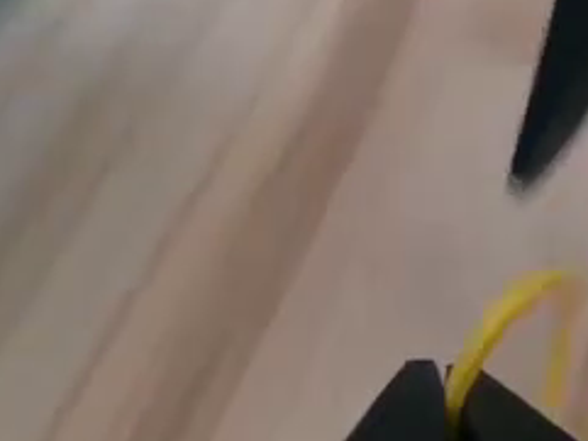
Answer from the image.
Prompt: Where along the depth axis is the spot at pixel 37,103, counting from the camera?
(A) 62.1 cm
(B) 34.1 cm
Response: B

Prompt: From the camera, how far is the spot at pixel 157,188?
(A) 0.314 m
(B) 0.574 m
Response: A

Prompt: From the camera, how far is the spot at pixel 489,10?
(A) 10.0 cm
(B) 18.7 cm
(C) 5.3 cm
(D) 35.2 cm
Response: D

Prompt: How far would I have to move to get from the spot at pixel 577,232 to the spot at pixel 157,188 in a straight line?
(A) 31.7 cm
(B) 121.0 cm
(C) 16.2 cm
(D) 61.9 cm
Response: C

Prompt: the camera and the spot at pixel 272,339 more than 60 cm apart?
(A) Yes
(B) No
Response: B

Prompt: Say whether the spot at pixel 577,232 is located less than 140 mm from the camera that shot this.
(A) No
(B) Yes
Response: A

